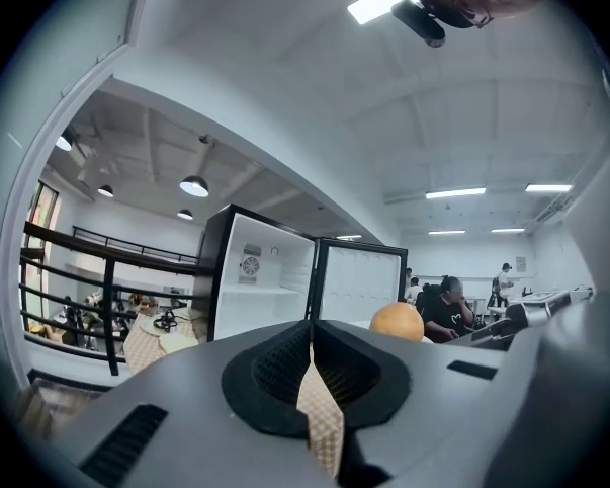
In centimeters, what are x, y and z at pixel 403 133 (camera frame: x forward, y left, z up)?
(214.7, -178.8, 205.6)

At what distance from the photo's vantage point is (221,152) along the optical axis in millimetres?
2677

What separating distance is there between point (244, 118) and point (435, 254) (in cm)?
611.6

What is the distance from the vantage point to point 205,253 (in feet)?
1.729

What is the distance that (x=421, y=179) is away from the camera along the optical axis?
3.035 m

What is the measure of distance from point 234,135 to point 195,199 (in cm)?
420.9

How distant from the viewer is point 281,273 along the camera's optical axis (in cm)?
80.7

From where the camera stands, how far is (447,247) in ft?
13.170

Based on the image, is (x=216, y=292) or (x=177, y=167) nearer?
(x=216, y=292)

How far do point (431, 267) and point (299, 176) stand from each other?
5.255 metres

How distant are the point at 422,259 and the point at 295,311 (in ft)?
18.494

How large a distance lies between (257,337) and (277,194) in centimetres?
422.6

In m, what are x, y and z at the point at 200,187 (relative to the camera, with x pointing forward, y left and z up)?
(2.404, 1.899, 1.023)

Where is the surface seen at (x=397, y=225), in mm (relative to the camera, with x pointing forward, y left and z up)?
(4960, -3305, 682)

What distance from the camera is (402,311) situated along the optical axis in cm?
16.0

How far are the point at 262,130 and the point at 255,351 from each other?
187.3 cm

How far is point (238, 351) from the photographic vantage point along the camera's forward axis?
6.3cm

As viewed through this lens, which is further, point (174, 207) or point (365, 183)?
point (174, 207)

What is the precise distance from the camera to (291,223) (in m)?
4.896

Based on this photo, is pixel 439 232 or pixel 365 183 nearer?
pixel 365 183

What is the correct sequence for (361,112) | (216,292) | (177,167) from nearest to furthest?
(216,292), (361,112), (177,167)

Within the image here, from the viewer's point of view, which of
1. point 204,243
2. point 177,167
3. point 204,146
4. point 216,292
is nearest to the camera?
point 216,292

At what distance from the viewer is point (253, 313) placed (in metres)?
0.692
